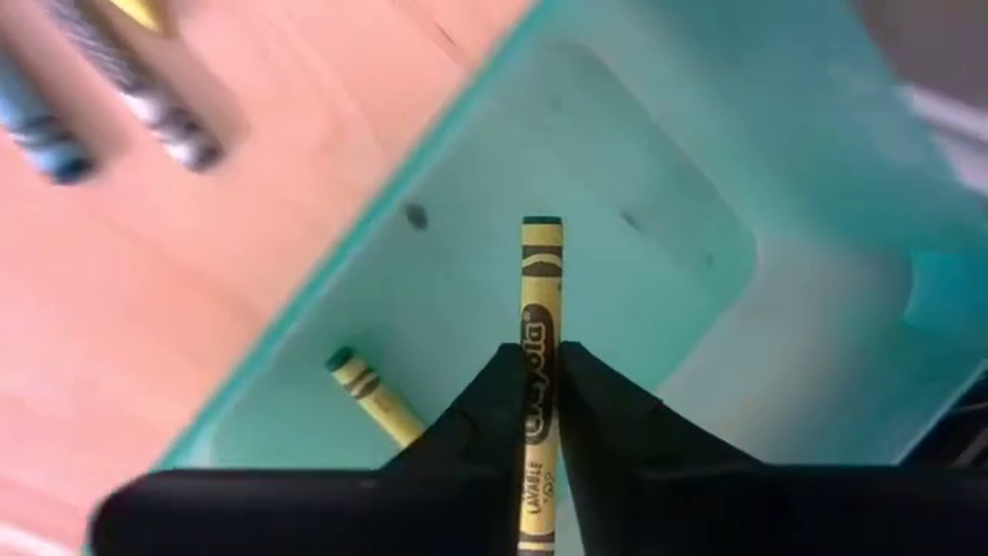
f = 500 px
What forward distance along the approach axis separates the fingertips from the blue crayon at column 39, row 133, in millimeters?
The blue crayon at column 39, row 133 is 21 millimeters ahead.
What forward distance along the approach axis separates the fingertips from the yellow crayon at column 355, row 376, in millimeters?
The yellow crayon at column 355, row 376 is 30 millimeters ahead.
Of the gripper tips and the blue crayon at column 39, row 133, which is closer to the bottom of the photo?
The gripper tips are closer to the bottom edge than the blue crayon at column 39, row 133.
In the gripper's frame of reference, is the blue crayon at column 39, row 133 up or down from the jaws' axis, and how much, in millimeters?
Move the gripper 49 millimeters up.
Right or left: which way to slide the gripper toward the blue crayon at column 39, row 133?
That's left.
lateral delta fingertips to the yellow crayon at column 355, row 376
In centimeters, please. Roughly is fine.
Estimate: 5 centimeters left.
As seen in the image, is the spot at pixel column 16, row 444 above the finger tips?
No.
